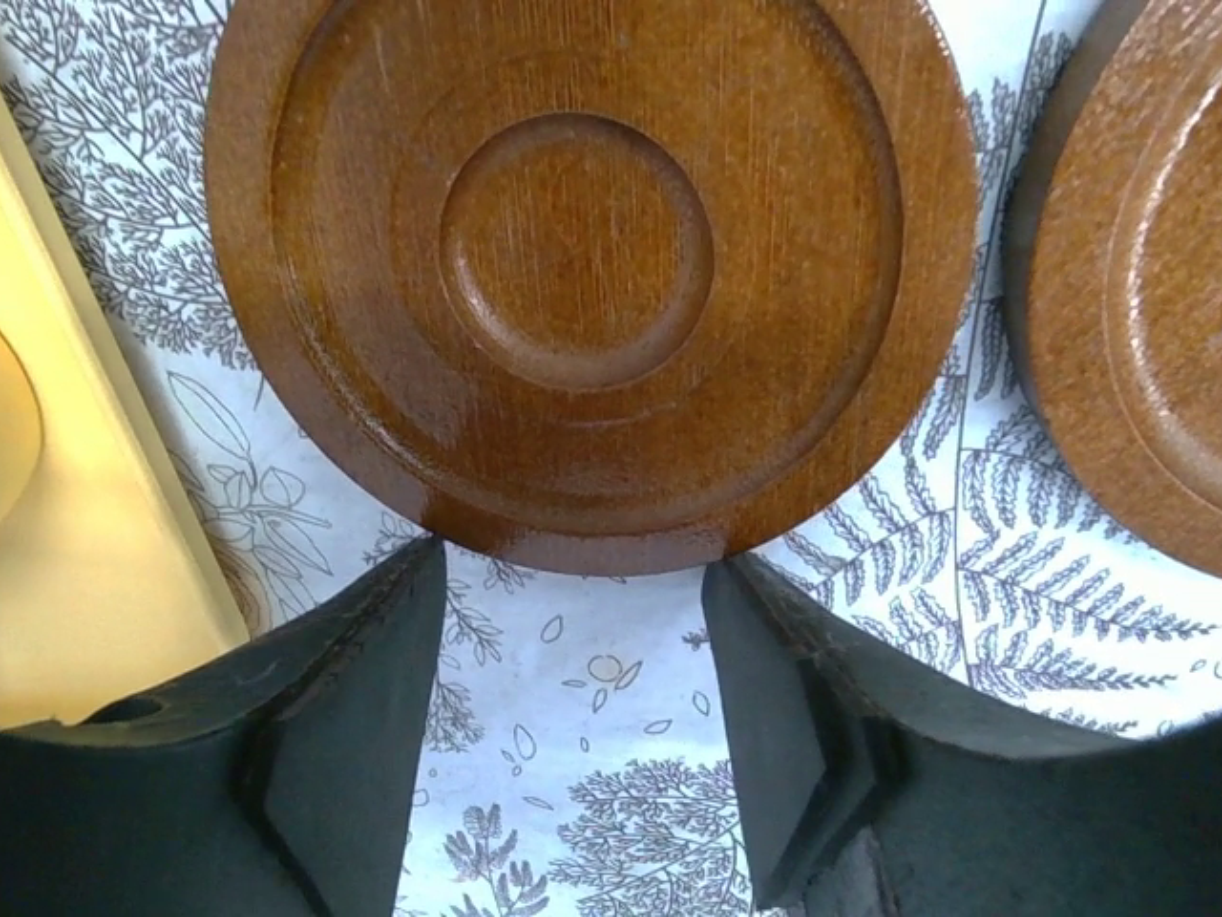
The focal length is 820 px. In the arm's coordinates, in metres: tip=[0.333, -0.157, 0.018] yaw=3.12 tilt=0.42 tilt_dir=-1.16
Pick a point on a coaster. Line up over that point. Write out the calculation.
Coaster: at (577, 268)
Where the gripper would land: (592, 550)
Offset right in the picture ≈ 0.000 m
Offset up in the picture ≈ 0.056 m
Picture right, in the arm's axes = (cos(yaw), sin(yaw)) = (cos(3.12), sin(3.12)) = (-1.000, 0.022)
Picture up, in the arm's axes = (-sin(yaw), cos(yaw)) = (-0.022, -1.000)
Move = offset right × picture right + offset up × picture up = 0.000 × (-1.000, 0.022) + 0.056 × (-0.022, -1.000) = (-0.001, -0.056) m
Target = tip + move = (0.333, -0.157) + (-0.001, -0.056) = (0.332, -0.213) m
Length of the move = √((-0.001)² + (-0.056)²) = 0.056 m
Lined up before the move (within 0.02 m)? 0.056 ≥ 0.02, so no
